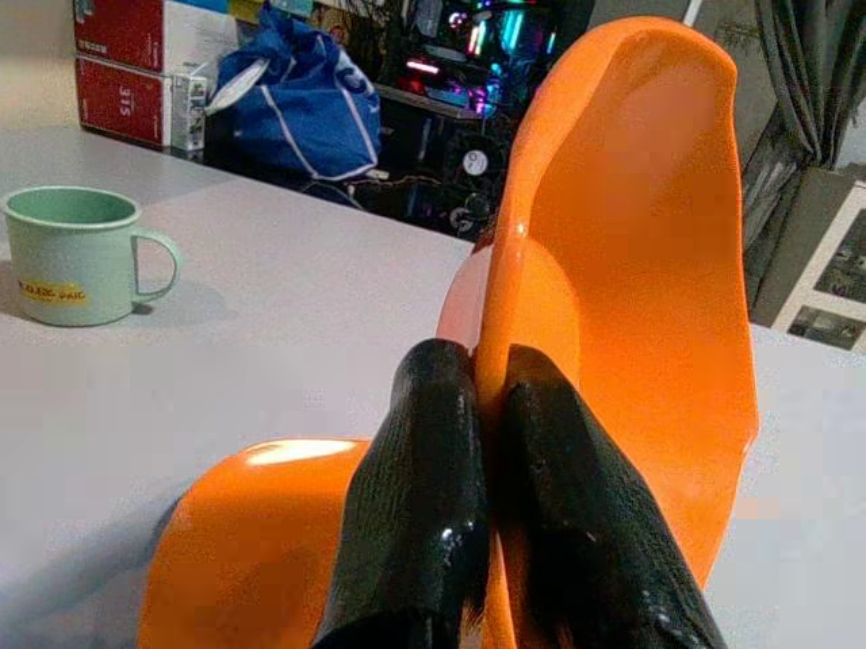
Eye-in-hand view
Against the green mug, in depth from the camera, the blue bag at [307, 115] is farther.
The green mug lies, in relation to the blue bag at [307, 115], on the left side of it in the image.
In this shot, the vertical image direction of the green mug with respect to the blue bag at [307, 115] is down.
